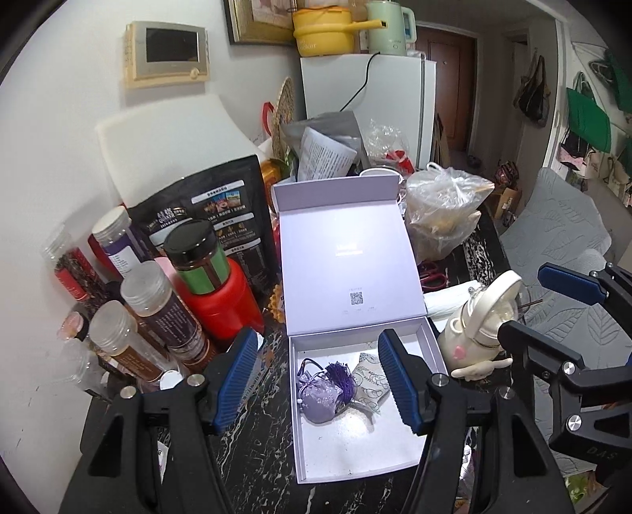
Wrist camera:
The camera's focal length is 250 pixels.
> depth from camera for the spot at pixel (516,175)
The spot at pixel (516,175) sits about 1.606 m away.
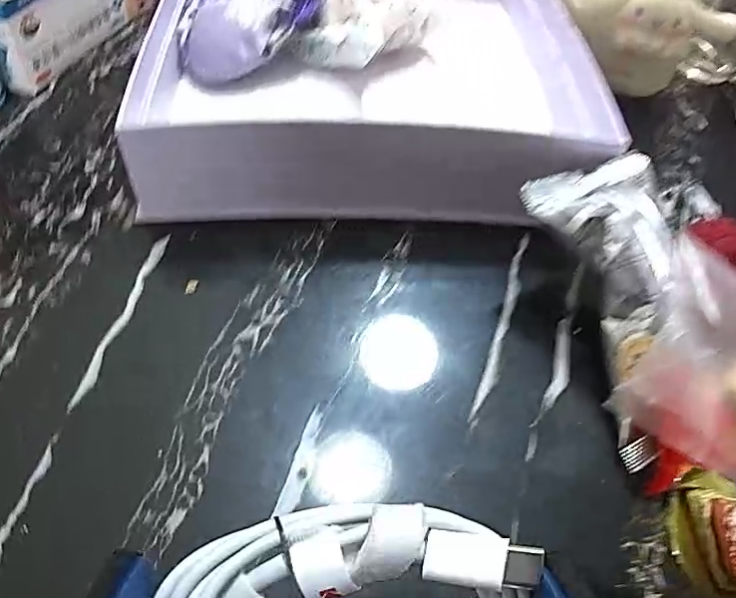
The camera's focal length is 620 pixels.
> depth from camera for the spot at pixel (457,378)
The spot at pixel (457,378) sits about 0.244 m away.
